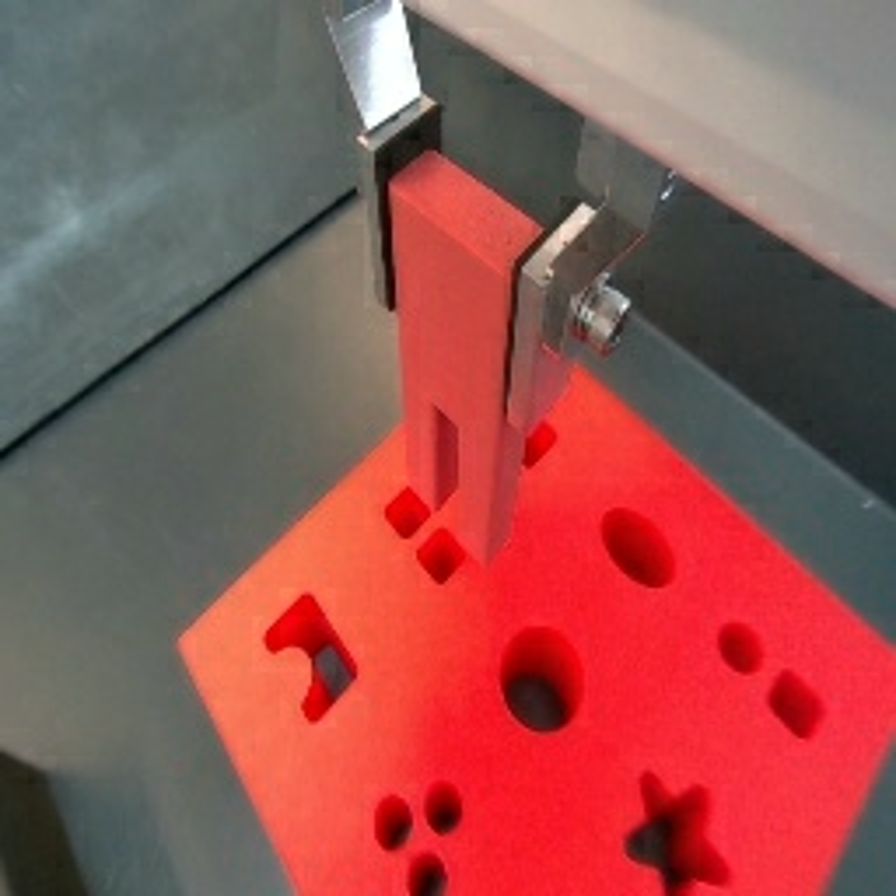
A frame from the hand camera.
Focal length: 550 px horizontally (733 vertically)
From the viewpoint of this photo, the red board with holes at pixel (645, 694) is 0.226 m away.
